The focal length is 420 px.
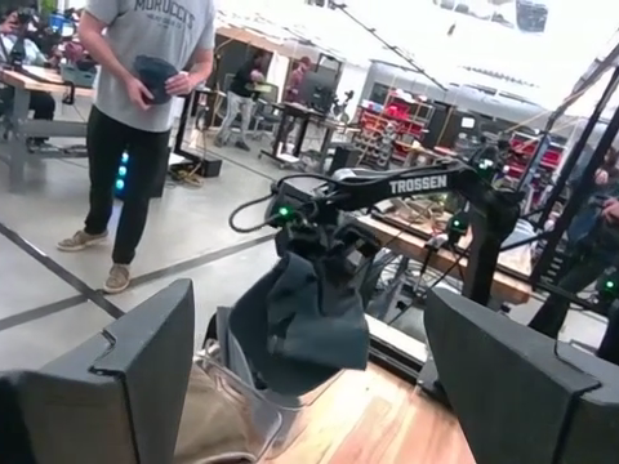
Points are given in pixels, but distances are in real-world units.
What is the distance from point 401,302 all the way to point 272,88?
3791mm

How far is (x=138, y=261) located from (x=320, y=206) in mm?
2354

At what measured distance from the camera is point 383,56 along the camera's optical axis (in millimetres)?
5301

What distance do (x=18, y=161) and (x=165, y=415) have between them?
3.755 m

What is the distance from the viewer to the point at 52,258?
94.94 inches

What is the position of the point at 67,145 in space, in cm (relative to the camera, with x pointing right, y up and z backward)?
(-211.1, 76.0, -355.6)

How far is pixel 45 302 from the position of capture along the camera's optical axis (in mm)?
2040

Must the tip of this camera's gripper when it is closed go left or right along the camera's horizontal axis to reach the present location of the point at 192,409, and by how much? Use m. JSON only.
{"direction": "left", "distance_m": 0.143}

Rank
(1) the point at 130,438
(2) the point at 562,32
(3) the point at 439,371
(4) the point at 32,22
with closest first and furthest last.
(1) the point at 130,438 → (3) the point at 439,371 → (4) the point at 32,22 → (2) the point at 562,32

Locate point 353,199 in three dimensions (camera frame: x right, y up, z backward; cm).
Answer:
(6.9, 5.1, -65.5)

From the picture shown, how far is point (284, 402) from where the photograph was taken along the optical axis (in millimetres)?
545

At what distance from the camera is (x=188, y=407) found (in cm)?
48.1

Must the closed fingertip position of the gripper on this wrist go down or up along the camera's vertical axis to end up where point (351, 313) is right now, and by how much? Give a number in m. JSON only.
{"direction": "down", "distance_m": 0.096}

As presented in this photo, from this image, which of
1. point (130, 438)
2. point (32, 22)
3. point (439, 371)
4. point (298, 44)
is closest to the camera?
point (130, 438)

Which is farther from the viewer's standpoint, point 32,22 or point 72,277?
point 32,22

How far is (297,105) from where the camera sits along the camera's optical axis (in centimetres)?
566.2

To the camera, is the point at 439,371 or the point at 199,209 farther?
the point at 199,209

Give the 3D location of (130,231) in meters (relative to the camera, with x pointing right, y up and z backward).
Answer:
(-1.036, 0.004, -2.381)

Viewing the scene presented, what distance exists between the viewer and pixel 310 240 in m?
0.613

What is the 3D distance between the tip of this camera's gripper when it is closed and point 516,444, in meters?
0.050

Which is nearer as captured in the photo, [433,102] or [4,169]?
[4,169]

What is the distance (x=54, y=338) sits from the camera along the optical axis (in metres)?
1.825

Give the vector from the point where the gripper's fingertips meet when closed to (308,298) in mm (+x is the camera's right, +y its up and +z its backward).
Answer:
(-8, -75, -486)

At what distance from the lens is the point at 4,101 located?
312.9 centimetres

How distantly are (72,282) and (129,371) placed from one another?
2556 millimetres

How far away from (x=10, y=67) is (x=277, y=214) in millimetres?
3347

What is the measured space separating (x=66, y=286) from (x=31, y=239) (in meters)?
0.594
